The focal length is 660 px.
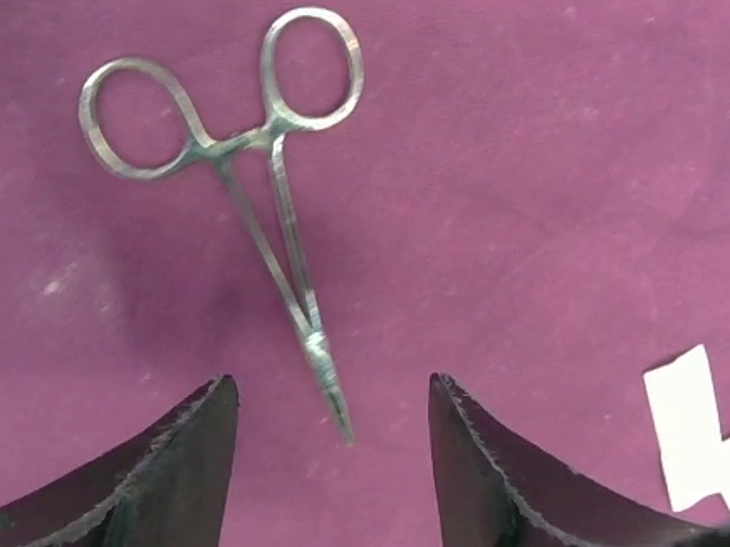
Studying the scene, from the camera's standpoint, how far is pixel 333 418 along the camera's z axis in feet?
0.65

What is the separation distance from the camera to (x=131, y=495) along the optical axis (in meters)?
0.08

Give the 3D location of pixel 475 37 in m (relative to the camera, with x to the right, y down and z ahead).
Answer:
(0.028, -0.060, 0.166)

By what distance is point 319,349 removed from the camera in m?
0.19

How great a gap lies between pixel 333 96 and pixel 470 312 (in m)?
0.08

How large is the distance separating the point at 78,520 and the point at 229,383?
6.8 centimetres

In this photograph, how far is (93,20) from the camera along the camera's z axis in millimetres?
142

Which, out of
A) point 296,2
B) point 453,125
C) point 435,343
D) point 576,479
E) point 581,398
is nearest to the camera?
point 576,479

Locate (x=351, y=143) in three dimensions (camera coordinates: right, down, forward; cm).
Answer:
(-0.3, -3.3, 16.8)

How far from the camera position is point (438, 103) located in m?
0.17

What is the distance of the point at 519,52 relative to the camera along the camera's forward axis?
0.558ft

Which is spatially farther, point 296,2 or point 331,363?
point 331,363

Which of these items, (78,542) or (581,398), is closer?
(78,542)

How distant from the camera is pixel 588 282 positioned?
0.20 m

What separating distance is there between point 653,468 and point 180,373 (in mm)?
179

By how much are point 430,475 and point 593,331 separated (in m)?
0.07

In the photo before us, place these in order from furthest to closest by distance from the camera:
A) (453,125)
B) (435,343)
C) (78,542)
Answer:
(435,343) → (453,125) → (78,542)

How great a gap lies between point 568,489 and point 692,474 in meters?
0.20

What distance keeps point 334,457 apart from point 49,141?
0.399ft

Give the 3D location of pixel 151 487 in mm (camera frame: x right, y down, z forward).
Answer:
(-28, 28, 87)

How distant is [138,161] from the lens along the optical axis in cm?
15.6

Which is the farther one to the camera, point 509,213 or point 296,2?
point 509,213

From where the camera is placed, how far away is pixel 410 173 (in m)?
0.17
